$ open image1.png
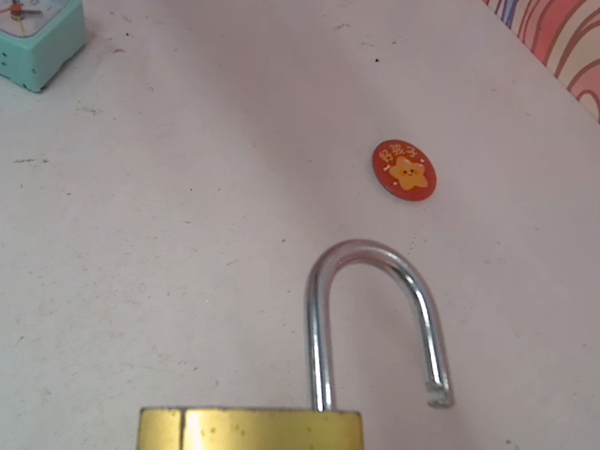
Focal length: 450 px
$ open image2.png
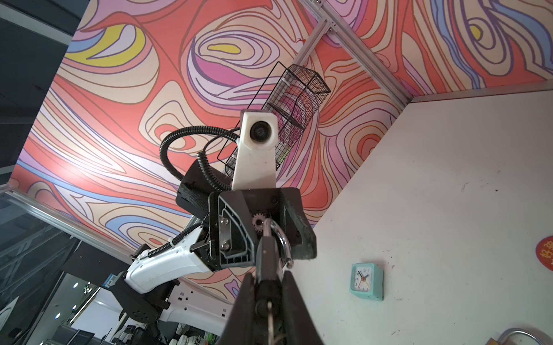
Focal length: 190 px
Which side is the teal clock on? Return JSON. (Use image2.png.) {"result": "right"}
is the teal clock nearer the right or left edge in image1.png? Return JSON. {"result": "left"}
